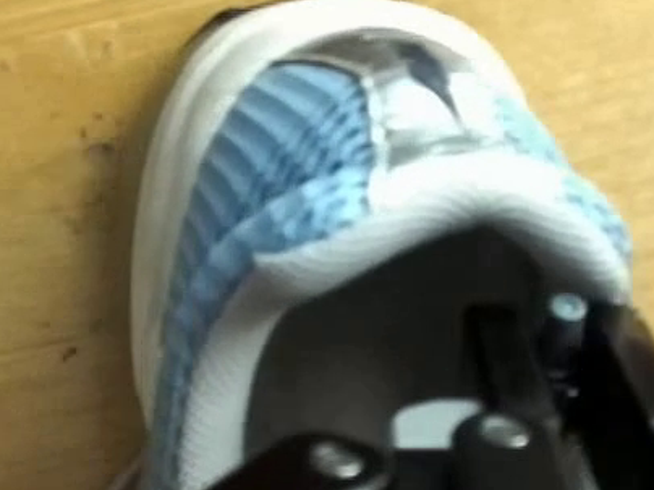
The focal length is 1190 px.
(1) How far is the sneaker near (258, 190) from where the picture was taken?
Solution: 17.1 cm
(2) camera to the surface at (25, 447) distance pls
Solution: 25.6 cm
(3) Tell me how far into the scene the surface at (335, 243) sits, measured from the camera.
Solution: 15.4 cm
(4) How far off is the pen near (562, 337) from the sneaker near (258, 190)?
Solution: 4.8 cm
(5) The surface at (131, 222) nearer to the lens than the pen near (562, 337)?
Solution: No
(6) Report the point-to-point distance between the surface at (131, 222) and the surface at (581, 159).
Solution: 10.1 cm
